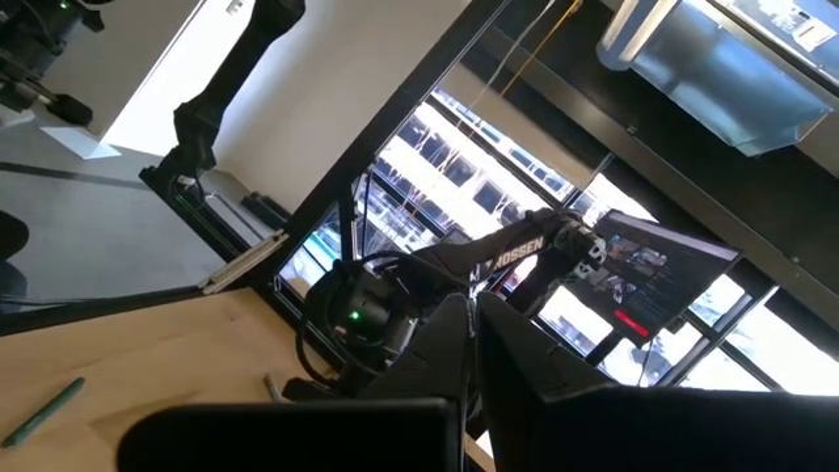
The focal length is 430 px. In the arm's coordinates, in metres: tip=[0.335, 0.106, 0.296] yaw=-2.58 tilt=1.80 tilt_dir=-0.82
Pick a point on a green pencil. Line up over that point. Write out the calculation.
Green pencil: at (24, 430)
Where the gripper would land: below the picture
Error right in the picture ~ -0.140 m
Error up in the picture ~ 0.185 m
Picture right, in the arm's axes = (cos(yaw), sin(yaw)) = (cos(-2.58), sin(-2.58)) = (-0.846, -0.533)
Picture up, in the arm's axes = (-sin(yaw), cos(yaw)) = (0.533, -0.846)
Move = error right * picture right + error up * picture up = -0.140 * (-0.846, -0.533) + 0.185 * (0.533, -0.846) = (0.217, -0.082) m
Target = tip + move = (0.335, 0.106) + (0.217, -0.082) = (0.552, 0.024) m
Distance to move = sqrt(0.217**2 + (-0.082)**2) = 0.232 m
Lined up already (within 0.02 m)? 0.232 >= 0.02, so no
